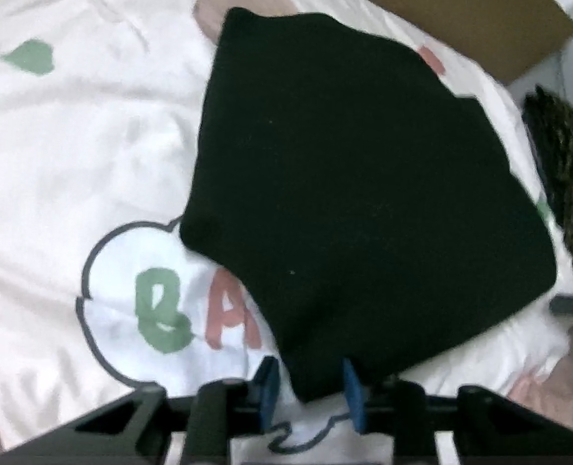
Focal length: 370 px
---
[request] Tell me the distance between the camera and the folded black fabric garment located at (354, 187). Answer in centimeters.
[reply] approximately 22.0 cm
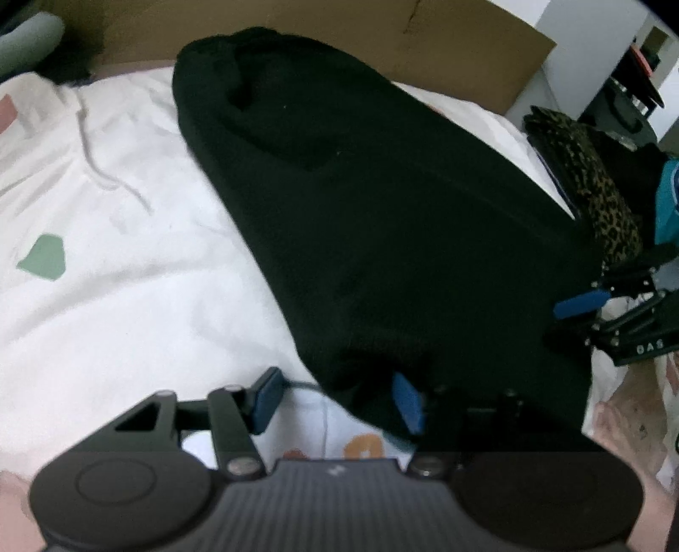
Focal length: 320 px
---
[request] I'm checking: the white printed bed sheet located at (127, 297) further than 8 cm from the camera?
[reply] yes
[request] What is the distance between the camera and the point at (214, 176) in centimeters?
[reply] approximately 21.1 cm
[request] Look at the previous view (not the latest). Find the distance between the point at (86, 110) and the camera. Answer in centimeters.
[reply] approximately 20.0 cm
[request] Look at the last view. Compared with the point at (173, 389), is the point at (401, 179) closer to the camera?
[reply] no
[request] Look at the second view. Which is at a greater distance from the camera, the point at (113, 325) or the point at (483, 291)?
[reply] the point at (483, 291)
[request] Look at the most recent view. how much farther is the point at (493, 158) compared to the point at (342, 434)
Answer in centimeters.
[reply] approximately 16.7 cm
